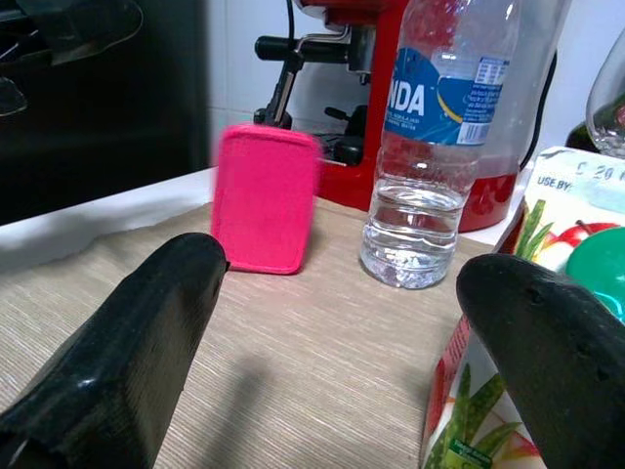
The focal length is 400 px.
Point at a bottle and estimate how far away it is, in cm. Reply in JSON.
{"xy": [456, 43], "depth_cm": 20.3}
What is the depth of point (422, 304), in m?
0.245
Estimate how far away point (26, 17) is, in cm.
17.2
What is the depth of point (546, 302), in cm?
7.3
